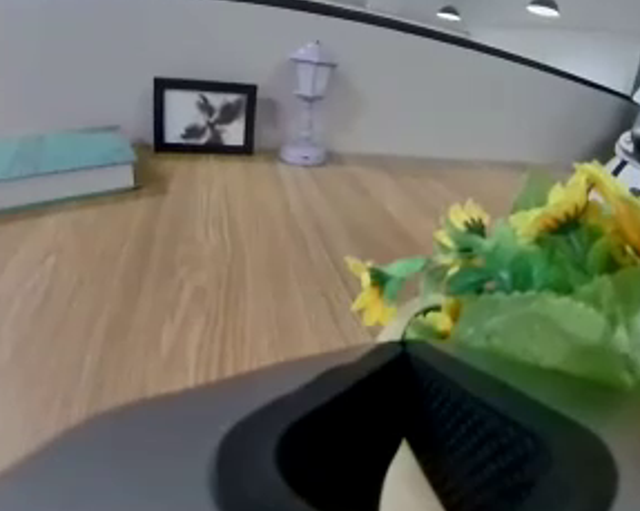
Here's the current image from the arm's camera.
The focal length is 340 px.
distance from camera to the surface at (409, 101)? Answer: I'd say 55.8cm.
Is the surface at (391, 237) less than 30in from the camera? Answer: yep
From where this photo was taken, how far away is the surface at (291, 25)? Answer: The surface at (291, 25) sits about 44.5cm away.
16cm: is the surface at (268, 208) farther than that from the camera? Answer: yep
